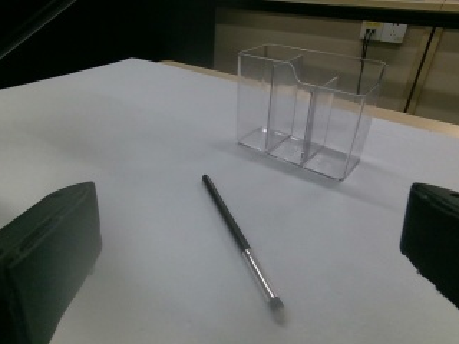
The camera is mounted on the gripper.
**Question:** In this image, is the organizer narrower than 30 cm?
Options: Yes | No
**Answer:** Yes

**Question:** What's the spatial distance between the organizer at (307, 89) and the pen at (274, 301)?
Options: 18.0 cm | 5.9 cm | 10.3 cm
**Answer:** 18.0 cm

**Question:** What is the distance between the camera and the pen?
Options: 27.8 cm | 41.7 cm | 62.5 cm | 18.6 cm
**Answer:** 18.6 cm

